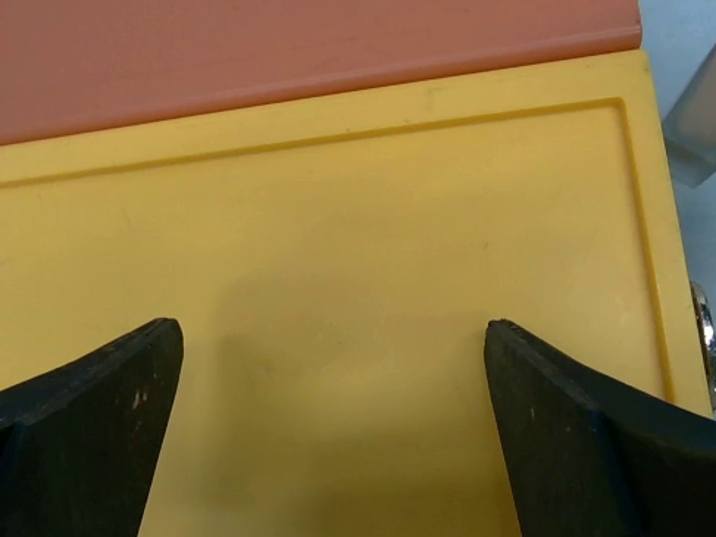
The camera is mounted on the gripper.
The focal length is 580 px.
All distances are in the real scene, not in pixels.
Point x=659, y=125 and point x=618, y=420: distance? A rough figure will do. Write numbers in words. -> one hundred four millimetres
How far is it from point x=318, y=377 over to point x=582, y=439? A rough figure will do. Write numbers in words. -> eighty-nine millimetres
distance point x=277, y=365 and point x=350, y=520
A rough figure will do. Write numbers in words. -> forty-seven millimetres
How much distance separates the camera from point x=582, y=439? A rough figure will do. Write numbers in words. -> eighty-seven millimetres
